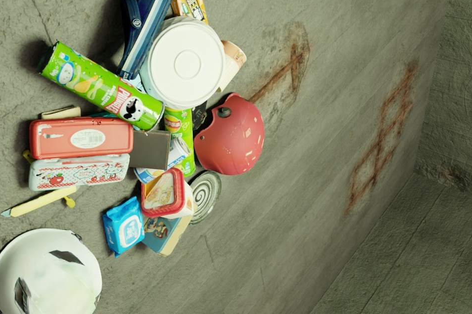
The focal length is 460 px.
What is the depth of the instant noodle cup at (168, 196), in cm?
114.8
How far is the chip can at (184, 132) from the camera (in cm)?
113.9
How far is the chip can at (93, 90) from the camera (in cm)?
84.6
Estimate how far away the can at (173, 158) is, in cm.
109.0
